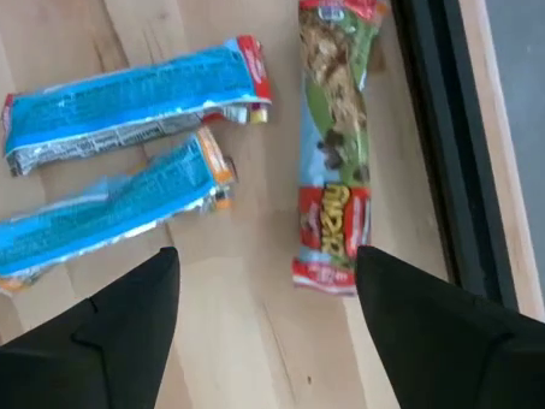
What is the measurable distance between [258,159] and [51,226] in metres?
0.098

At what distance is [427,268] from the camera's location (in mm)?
198

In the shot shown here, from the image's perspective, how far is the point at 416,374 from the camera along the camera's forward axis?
82mm

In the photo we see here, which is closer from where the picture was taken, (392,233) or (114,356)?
(114,356)

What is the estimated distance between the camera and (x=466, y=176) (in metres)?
0.185

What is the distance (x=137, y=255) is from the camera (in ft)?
0.627

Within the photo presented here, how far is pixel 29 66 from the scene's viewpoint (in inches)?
7.07

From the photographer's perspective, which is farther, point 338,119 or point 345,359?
point 345,359

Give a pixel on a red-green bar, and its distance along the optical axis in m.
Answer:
[335, 136], 0.167 m

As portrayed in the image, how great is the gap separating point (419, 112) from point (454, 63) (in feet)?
0.081

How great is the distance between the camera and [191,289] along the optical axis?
0.194 meters

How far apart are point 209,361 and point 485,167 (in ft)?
0.525

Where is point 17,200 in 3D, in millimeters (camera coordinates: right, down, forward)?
(-127, -2, 185)

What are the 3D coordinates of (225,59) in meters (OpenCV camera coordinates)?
(-0.020, -0.061, 0.164)

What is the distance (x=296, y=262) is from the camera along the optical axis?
178 mm

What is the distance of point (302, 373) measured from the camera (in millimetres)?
201

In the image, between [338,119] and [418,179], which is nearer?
[338,119]
